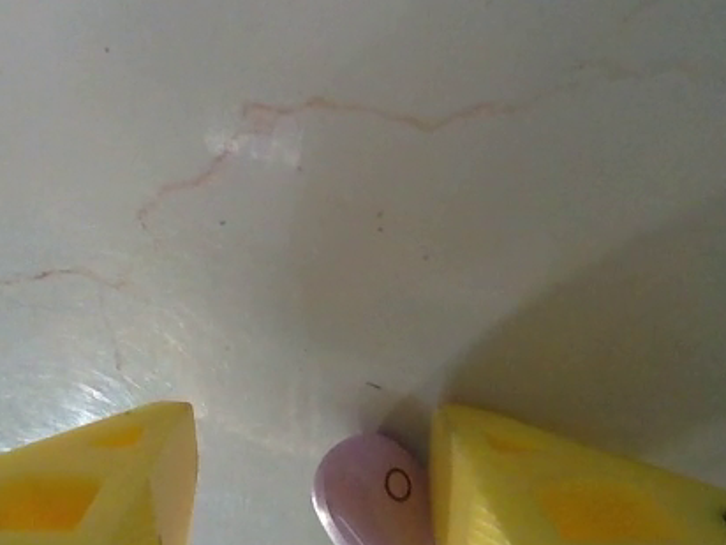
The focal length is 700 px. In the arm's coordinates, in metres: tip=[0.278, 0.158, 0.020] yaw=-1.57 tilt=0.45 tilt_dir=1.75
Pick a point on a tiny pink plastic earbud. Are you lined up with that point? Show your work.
Tiny pink plastic earbud: at (370, 485)
Spot straight below the gripper: (335, 396)
Error right in the picture ≈ 0.009 m
Error up in the picture ≈ -0.003 m
Picture right, in the arm's axes = (cos(yaw), sin(yaw)) = (cos(-1.57), sin(-1.57)) = (0.001, -1.000)
Picture up, in the arm's axes = (-sin(yaw), cos(yaw)) = (1.000, 0.001)
Move = error right * picture right + error up * picture up = 0.009 * (0.001, -1.000) + (-0.003) * (1.000, 0.001) = (-0.003, -0.009) m
New position = tip + move = (0.278, 0.158) + (-0.003, -0.009) = (0.275, 0.149) m
Distance to move = sqrt((-0.003)^2 + (-0.009)^2) = 0.009 m
Lined up (within 0.02 m)? 0.009 < 0.02, so yes
